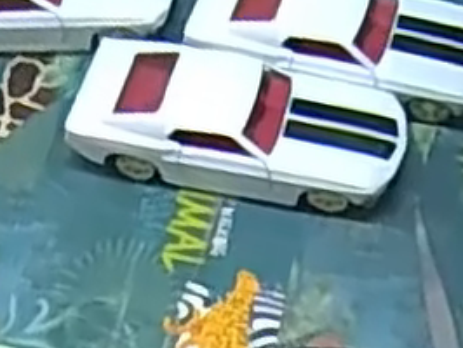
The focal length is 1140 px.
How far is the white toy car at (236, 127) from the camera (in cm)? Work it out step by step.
Opposite edges: (74, 96), (407, 151)
Physical span: about 13.2 cm
Span in pixels = sqrt((407 - 74)^2 + (151 - 96)^2) = 338 px
Distance from the camera = focal length * physical span / span in pixels = 1140 * 13.2 / 338 = 44.5 cm
